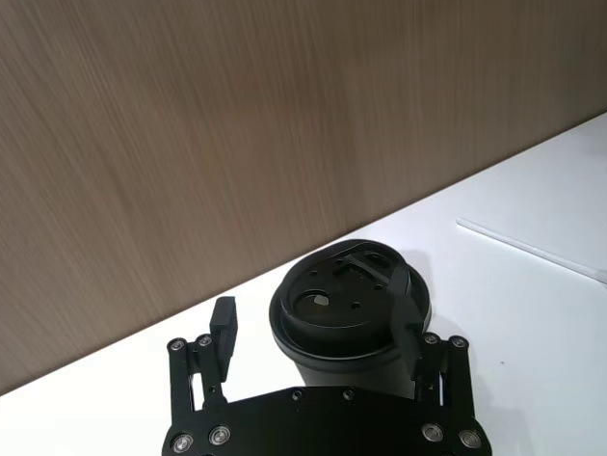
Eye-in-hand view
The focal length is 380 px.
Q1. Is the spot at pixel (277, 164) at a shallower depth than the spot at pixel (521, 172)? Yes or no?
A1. yes

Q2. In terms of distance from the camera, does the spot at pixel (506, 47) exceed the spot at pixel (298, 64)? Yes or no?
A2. yes

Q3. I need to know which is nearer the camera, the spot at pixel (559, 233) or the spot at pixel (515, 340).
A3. the spot at pixel (515, 340)

